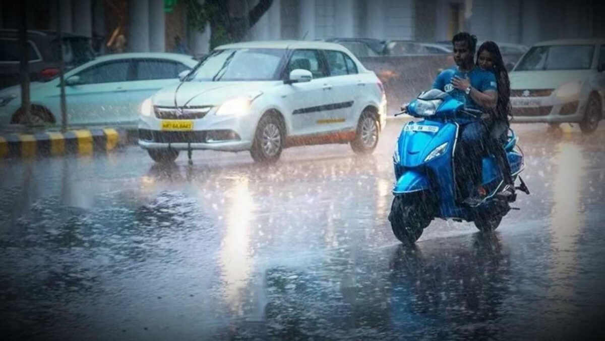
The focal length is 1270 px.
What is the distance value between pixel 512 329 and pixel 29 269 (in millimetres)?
3504

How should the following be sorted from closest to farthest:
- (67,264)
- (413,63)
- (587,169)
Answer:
(67,264) < (587,169) < (413,63)

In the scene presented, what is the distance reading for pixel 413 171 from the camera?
9297 mm

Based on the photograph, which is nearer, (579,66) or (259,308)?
(259,308)

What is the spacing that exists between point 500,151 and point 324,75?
772 cm

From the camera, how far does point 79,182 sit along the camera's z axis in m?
14.0

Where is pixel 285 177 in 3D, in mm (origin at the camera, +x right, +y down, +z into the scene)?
(-198, 74, 14453)

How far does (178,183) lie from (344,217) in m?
3.20

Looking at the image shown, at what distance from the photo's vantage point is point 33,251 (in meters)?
9.34

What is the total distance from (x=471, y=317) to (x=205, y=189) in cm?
652

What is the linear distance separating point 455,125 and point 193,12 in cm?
1891

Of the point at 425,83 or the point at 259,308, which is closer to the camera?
the point at 259,308

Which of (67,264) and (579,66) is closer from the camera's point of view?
(67,264)

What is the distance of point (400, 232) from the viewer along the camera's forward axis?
9.39 m

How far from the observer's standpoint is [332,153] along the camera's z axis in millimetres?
17953

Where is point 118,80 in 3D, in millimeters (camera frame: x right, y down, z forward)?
(-2901, -1417, 20078)

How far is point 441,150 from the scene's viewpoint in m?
9.28

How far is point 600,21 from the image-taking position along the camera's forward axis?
2452 inches

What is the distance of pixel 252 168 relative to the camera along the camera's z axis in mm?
15383

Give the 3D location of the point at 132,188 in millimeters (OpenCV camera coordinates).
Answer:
(-1781, 191, 13352)

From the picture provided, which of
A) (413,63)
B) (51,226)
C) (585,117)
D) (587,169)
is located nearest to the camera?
(51,226)

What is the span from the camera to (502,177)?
9.79m

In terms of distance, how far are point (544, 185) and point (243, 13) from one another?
48.1 ft
